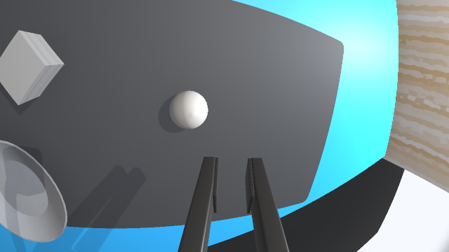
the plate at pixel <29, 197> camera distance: 0.186m.
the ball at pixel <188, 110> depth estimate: 0.204m.
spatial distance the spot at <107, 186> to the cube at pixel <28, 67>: 0.178m.
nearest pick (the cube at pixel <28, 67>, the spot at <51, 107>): The cube at pixel <28, 67>.
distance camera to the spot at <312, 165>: 0.368m.
